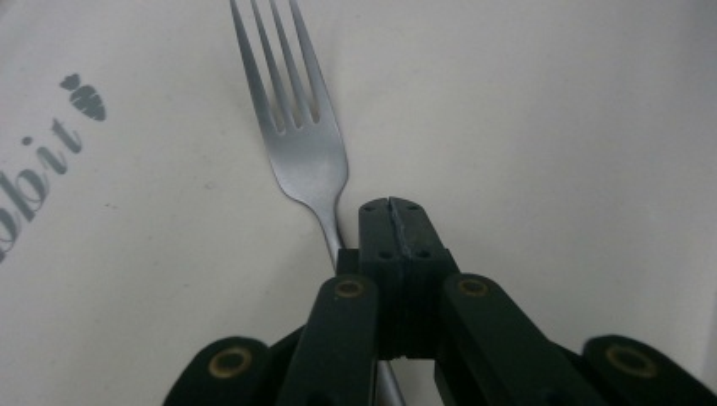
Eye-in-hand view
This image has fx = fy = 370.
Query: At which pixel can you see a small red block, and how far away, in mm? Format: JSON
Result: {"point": null, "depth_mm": null}
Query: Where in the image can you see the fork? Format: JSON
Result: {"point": [301, 144]}
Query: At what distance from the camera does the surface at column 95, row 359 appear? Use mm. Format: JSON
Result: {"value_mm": 102}
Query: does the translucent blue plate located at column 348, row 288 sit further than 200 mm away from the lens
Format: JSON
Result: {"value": null}
